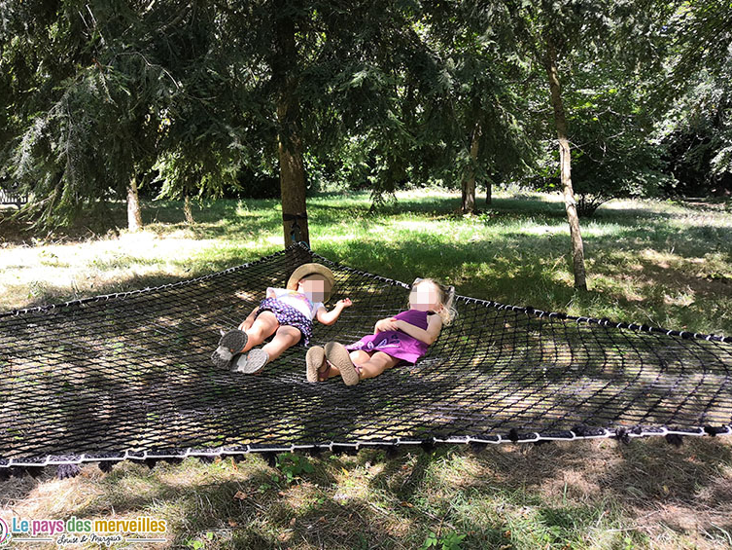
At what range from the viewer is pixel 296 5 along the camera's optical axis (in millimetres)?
3349

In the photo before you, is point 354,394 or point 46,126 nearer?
point 354,394

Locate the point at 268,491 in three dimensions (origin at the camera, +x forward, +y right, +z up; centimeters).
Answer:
(208, -39, -87)

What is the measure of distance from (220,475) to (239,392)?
40 cm

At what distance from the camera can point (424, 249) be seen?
6.76m

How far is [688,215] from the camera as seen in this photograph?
11.6 metres

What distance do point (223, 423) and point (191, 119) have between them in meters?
1.65

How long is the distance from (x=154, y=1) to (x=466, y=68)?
233cm

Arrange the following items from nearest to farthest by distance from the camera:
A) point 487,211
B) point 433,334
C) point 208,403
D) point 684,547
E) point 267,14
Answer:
point 684,547 < point 208,403 < point 433,334 < point 267,14 < point 487,211

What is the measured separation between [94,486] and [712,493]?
2.47m

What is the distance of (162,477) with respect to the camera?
216 cm

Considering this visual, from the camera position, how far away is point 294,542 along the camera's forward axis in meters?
1.80

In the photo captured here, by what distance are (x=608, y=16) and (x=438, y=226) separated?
597 cm

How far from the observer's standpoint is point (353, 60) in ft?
10.4

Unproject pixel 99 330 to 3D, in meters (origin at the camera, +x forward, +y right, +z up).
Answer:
(3.71, -1.93, -0.40)

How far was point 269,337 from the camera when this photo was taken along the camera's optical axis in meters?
2.84

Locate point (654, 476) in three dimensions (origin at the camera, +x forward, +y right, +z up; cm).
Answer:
(217, 121, -85)

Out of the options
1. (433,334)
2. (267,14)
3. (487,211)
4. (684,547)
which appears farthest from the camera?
(487,211)

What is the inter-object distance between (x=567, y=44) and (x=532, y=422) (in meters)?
3.27

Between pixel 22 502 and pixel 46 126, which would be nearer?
pixel 22 502

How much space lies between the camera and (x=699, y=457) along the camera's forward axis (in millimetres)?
2317

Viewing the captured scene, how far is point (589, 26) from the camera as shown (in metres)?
3.61

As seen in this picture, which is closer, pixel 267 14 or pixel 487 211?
pixel 267 14
